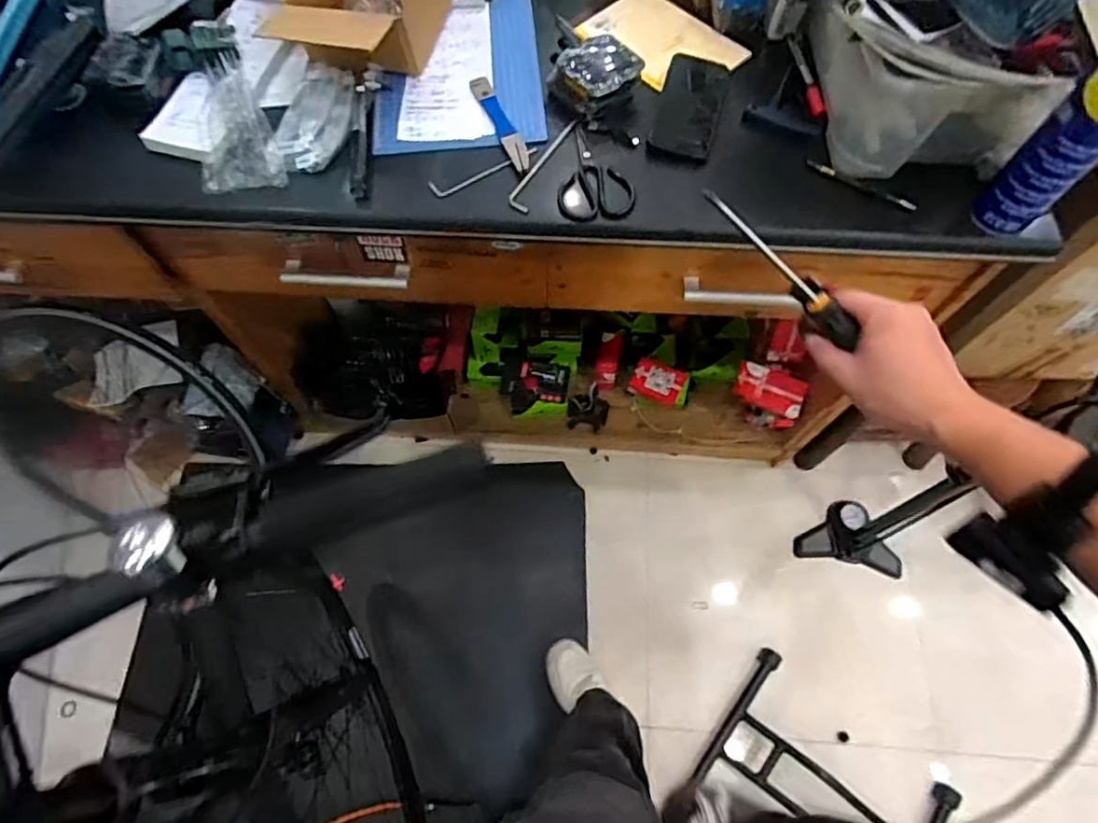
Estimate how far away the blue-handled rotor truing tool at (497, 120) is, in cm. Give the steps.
Edge pixels: (476, 78), (527, 172)
Real size parallel to the image plane ≈ 13.8 cm
Apparent size = √((527 − 476)² + (172 − 78)²) = 107 px
Focal length ≈ 600 px
Depth = focal length × real size / apparent size = 600 × 13.8 / 107 = 77.4 cm
